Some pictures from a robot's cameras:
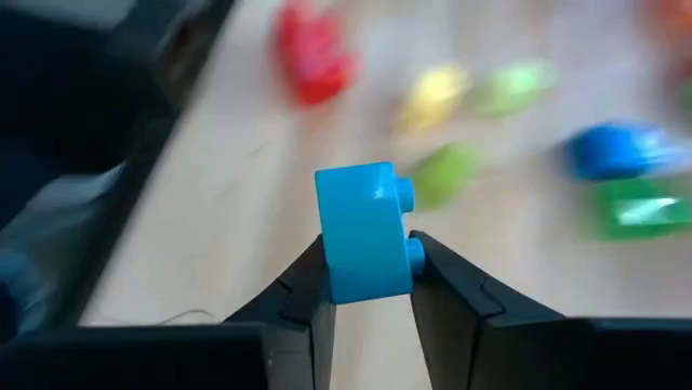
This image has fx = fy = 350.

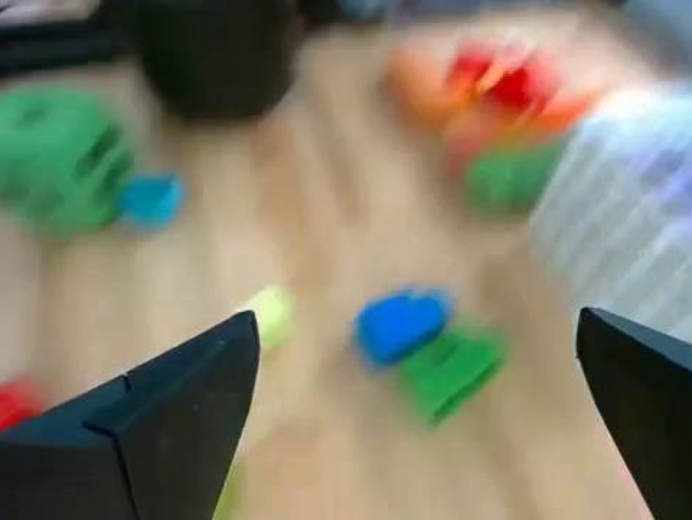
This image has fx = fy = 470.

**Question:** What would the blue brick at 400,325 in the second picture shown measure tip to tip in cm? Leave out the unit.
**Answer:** 6.4

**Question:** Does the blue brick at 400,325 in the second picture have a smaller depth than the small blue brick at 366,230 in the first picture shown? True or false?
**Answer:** False.

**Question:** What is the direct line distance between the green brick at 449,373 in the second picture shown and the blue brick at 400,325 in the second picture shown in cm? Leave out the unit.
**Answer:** 4.2

